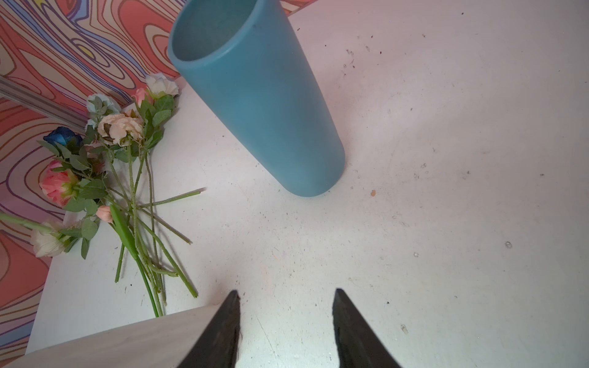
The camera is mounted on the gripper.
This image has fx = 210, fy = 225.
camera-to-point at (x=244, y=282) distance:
302 mm
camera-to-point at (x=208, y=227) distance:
358 mm
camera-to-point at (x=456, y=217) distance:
222 mm
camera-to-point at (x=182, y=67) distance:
117 mm
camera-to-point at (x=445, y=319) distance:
203 mm
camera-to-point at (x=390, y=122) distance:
282 mm
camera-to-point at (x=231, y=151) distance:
388 mm
